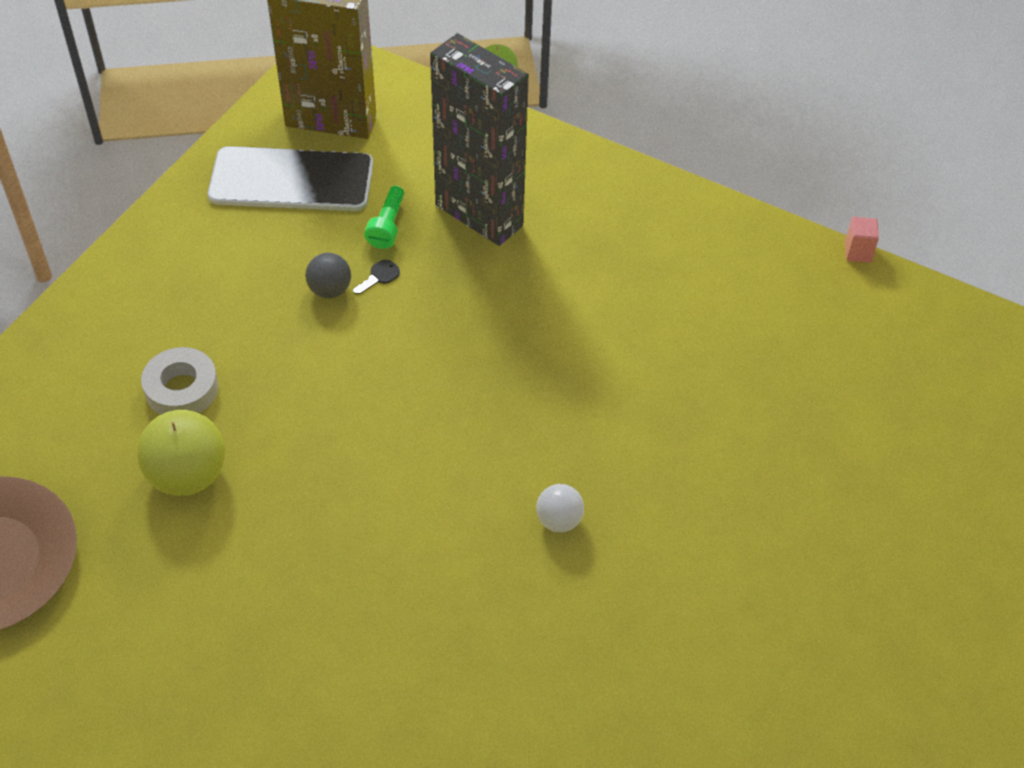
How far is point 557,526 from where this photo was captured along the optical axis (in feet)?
3.948

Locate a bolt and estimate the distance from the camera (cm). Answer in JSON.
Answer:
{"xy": [384, 224], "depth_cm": 139.5}

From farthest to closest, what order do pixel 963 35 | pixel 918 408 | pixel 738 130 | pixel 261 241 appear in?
pixel 963 35 > pixel 738 130 > pixel 261 241 > pixel 918 408

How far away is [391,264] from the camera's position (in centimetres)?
139.9

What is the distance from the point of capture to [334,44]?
4.637 feet

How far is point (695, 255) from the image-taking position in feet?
4.651

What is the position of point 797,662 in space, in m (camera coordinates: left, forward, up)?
(-0.226, 1.158, -0.221)

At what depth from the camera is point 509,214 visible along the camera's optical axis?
1.399m

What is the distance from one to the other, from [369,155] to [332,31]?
136mm

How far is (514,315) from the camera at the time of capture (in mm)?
1368

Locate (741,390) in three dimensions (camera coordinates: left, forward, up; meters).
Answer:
(-0.207, 1.320, -0.006)

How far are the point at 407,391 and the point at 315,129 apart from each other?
1.152ft

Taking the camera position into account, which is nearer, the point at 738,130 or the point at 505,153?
the point at 505,153

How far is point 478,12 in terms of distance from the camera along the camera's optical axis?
9.990ft

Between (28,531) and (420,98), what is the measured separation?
2.030ft

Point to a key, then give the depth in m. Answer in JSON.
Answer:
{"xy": [380, 274], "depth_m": 1.392}

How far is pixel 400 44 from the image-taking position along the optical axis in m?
2.980

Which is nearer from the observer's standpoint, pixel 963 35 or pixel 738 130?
pixel 738 130

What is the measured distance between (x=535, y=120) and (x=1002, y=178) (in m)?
1.548
